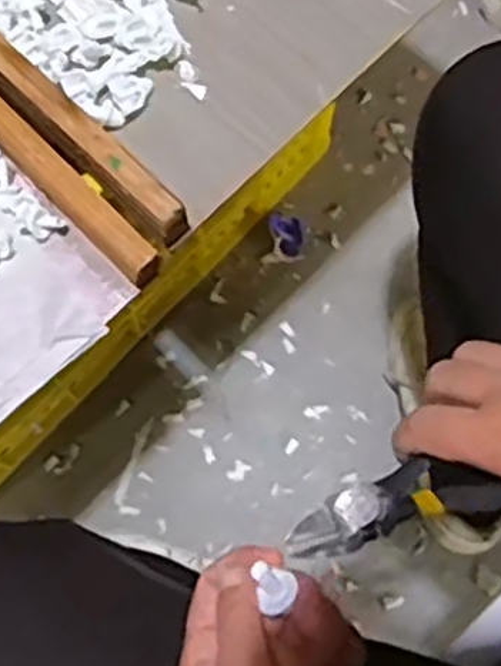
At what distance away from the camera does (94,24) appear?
1.915 ft

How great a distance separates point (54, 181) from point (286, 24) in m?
0.20

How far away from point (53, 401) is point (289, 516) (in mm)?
259

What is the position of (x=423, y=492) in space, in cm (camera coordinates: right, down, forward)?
(7.6, 6.8, 42.8)

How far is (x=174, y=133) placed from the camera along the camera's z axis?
0.58 metres

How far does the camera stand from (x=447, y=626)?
914 millimetres

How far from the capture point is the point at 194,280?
95.3 cm

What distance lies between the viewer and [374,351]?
0.96m

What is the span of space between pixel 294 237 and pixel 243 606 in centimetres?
59.3

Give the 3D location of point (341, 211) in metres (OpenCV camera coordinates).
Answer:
(0.101, -0.138, 0.993)

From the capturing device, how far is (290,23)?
1.988 ft

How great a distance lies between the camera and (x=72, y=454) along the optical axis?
93.5 cm

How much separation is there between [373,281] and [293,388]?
146 millimetres

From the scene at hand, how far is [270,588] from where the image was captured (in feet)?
1.41

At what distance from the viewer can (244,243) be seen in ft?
3.21

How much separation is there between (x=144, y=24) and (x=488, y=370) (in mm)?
329

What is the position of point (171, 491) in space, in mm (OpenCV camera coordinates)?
(-81, 153, 930)
